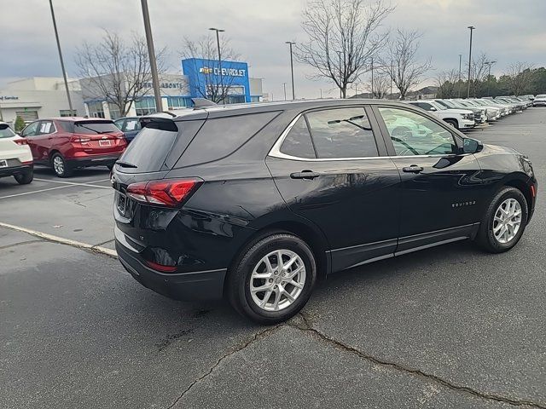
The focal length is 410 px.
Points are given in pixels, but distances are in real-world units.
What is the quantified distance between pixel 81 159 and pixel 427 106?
17.1 m

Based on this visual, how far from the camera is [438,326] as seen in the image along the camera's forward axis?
9.88ft

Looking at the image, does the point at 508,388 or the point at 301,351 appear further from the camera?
the point at 301,351

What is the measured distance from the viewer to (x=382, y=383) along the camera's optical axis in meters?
2.45

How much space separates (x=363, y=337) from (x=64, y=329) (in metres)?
2.36

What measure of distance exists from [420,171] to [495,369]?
5.80 ft

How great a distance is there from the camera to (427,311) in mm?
3234

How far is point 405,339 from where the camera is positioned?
9.45 ft

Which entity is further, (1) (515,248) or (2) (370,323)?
(1) (515,248)

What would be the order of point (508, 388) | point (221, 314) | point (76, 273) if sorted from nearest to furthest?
point (508, 388)
point (221, 314)
point (76, 273)

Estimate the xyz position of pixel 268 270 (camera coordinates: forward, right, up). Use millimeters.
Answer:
(3092, -36, -505)

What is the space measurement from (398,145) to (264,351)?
218 cm

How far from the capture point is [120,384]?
255 centimetres

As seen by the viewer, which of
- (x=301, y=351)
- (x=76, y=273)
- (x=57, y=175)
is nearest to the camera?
(x=301, y=351)

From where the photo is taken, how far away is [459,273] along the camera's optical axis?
391cm

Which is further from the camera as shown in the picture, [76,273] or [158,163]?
[76,273]

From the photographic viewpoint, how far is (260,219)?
2939 mm

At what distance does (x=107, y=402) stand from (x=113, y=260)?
8.52 ft

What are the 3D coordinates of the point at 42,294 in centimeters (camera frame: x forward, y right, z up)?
(394, -225, -88)

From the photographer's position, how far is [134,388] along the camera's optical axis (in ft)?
8.25

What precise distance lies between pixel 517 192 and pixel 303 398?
133 inches

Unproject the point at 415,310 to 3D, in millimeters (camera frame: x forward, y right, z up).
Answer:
(3260, 1150, -855)

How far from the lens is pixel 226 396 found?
2.41 metres
